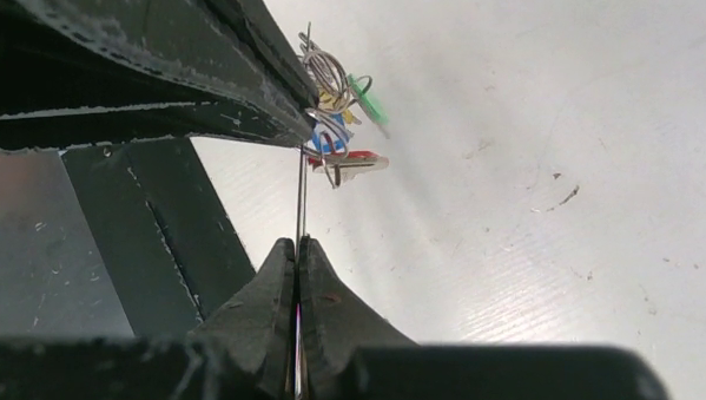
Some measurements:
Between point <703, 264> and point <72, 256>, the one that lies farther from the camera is point <72, 256>.
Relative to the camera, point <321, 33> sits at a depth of 16.2 inches.
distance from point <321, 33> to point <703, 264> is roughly 12.3 inches
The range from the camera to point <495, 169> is 14.9 inches.
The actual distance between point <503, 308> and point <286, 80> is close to 11.9 inches.
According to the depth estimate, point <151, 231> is 17.0 inches from the camera.
